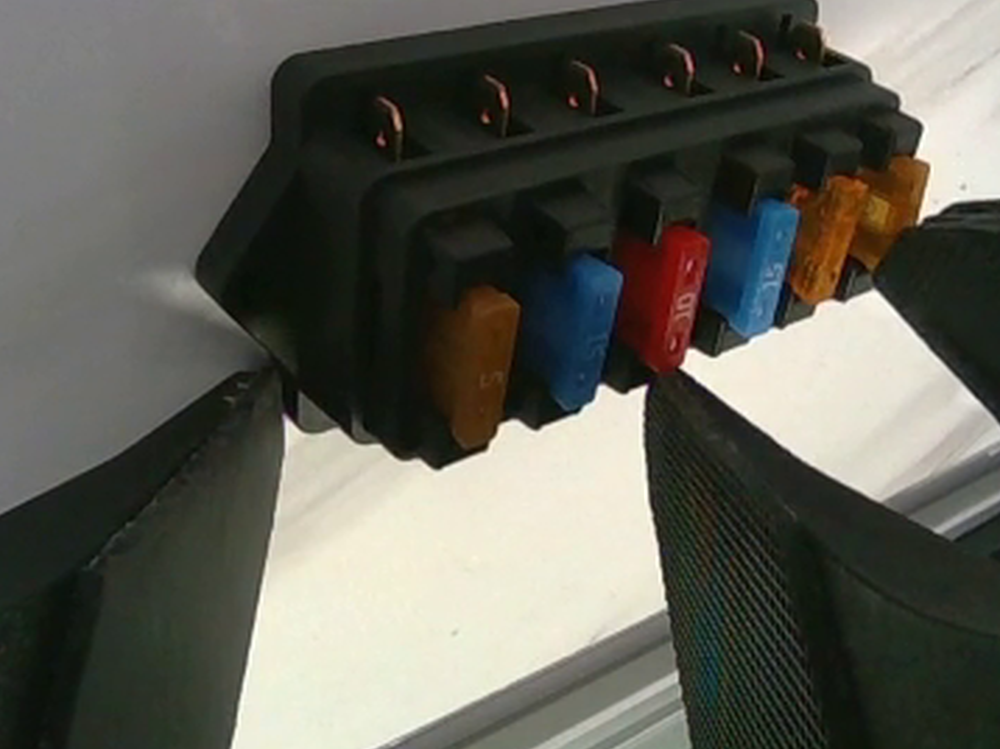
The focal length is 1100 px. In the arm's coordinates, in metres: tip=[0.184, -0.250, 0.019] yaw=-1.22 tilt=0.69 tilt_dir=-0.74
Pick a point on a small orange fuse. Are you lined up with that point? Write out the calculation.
Small orange fuse: pixel (470, 347)
Going straight down, the gripper lands at: (356, 324)
Offset right in the picture ≈ -0.007 m (as if seen from straight overhead; perspective puts the point's pixel right of the landing spot)
Offset up in the picture ≈ 0.022 m (as if seen from straight overhead; perspective puts the point's pixel below the landing spot)
Picture right, in the arm's axes = (cos(yaw), sin(yaw)) = (cos(-1.22), sin(-1.22)) = (0.344, -0.939)
Picture up, in the arm's axes = (-sin(yaw), cos(yaw)) = (0.939, 0.344)
Move = offset right × picture right + offset up × picture up = -0.007 × (0.344, -0.939) + 0.022 × (0.939, 0.344) = (0.018, 0.014) m
New position = tip + move = (0.184, -0.250) + (0.018, 0.014) = (0.202, -0.236) m
Length of the move = √(0.018² + 0.014²) = 0.023 m
Lined up (within 0.02 m)? 0.023 ≥ 0.02, so no
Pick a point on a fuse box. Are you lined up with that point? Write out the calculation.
Fuse box: pixel (495, 222)
Going straight down, the gripper lands at: (356, 324)
Offset right in the picture ≈ 0.003 m
Offset up in the picture ≈ 0.031 m
Picture right, in the arm's axes = (cos(yaw), sin(yaw)) = (cos(-1.22), sin(-1.22)) = (0.344, -0.939)
Picture up, in the arm's axes = (-sin(yaw), cos(yaw)) = (0.939, 0.344)
Move = offset right × picture right + offset up × picture up = 0.003 × (0.344, -0.939) + 0.031 × (0.939, 0.344) = (0.030, 0.008) m
New position = tip + move = (0.184, -0.250) + (0.030, 0.008) = (0.214, -0.242) m
Length of the move = √(0.030² + 0.008²) = 0.031 m
Lined up (within 0.02 m)? 0.031 ≥ 0.02, so no
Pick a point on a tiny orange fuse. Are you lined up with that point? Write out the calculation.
Tiny orange fuse: pixel (898, 188)
Going straight down, the gripper lands at: (356, 324)
Offset right in the picture ≈ 0.073 m
Offset up in the picture ≈ 0.015 m
Picture right, in the arm's axes = (cos(yaw), sin(yaw)) = (cos(-1.22), sin(-1.22)) = (0.344, -0.939)
Picture up, in the arm's axes = (-sin(yaw), cos(yaw)) = (0.939, 0.344)
Move = offset right × picture right + offset up × picture up = 0.073 × (0.344, -0.939) + 0.015 × (0.939, 0.344) = (0.039, -0.063) m
New position = tip + move = (0.184, -0.250) + (0.039, -0.063) = (0.223, -0.313) m
Length of the move = √(0.039² + (-0.063)²) = 0.074 m
Lined up (within 0.02 m)? 0.074 ≥ 0.02, so no
